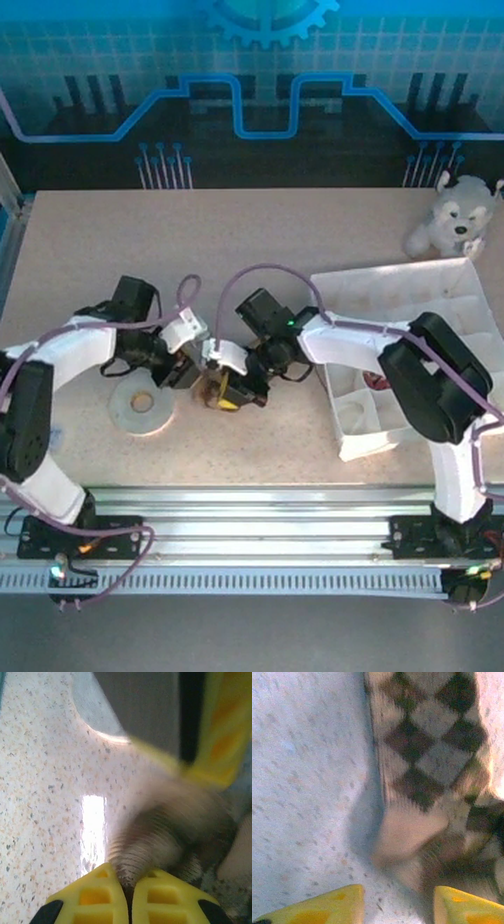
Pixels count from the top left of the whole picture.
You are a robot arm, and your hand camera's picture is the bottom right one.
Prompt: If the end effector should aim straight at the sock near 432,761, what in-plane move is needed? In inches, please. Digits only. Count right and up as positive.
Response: 0.9, 1.4

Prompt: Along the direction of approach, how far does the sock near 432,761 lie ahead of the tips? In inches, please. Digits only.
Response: 3.2

